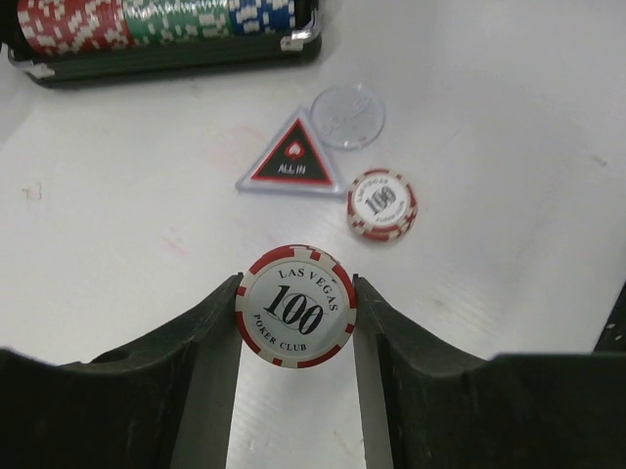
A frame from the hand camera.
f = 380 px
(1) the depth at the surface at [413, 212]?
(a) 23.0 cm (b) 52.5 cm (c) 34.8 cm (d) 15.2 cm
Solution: (a)
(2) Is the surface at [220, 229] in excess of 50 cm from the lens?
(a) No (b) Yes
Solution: (a)
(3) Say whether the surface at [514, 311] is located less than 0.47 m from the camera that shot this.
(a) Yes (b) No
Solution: (a)
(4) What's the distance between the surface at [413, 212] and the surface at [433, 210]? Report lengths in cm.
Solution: 2.1 cm
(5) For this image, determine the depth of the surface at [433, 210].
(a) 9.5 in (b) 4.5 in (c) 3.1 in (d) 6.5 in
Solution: (a)
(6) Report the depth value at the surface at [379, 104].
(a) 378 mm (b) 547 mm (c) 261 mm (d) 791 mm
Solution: (c)
